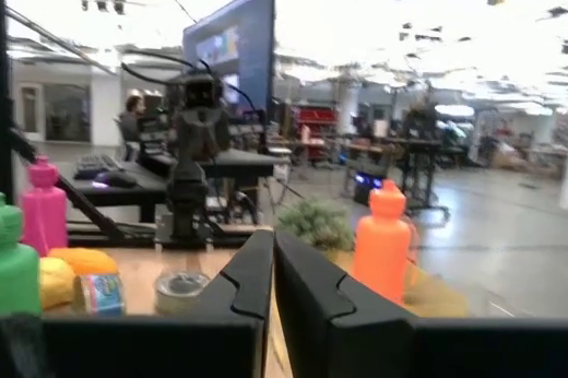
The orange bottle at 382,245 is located 0.449 metres from the end effector's fingertips.
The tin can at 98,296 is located 0.357 metres from the end effector's fingertips.
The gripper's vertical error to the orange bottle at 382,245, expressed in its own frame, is 0.205 metres down.
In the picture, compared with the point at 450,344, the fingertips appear higher.
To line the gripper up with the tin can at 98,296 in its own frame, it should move 0.170 metres left and 0.207 metres down.
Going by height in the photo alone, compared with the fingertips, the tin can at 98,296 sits lower.
